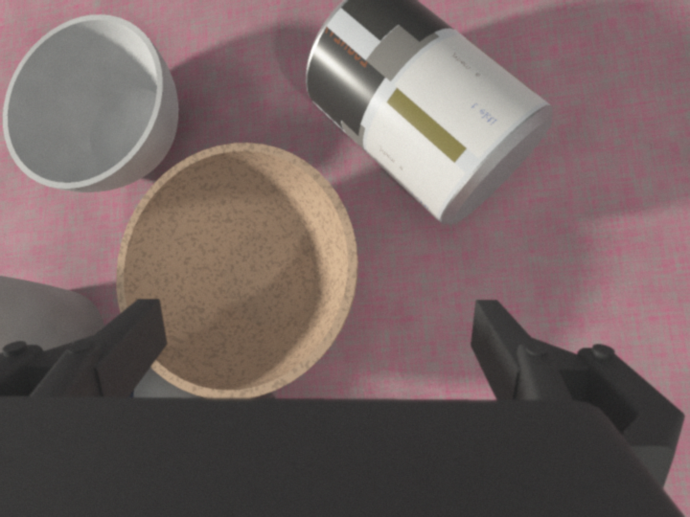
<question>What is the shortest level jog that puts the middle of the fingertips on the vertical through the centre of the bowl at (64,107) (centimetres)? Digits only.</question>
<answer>21.2</answer>
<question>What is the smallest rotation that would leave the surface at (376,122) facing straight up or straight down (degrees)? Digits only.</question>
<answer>49</answer>
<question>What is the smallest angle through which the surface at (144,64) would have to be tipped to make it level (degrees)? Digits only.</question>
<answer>59</answer>
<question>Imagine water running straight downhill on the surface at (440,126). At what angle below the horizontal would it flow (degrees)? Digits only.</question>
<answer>22</answer>
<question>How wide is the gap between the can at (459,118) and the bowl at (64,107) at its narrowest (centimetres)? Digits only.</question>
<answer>8.3</answer>
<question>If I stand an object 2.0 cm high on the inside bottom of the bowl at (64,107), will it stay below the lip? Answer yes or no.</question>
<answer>yes</answer>
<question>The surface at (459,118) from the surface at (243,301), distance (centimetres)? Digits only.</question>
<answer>16.4</answer>
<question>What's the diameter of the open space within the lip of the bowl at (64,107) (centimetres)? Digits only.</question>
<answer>10.2</answer>
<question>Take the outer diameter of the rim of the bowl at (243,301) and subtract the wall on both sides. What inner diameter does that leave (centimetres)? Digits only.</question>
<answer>12.1</answer>
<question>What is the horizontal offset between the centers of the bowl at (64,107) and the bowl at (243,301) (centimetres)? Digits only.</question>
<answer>14.4</answer>
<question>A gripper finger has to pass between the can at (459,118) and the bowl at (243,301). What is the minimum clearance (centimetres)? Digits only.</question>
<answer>2.8</answer>
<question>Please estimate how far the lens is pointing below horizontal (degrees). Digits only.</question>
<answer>76</answer>
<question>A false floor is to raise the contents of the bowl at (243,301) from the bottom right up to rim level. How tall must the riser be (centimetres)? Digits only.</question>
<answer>5.2</answer>
